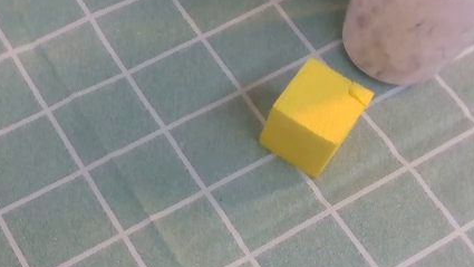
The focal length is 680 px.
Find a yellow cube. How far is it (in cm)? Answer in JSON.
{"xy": [313, 114], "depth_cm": 31.6}
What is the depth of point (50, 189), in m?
0.334
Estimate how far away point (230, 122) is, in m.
0.353
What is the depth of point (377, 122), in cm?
35.7
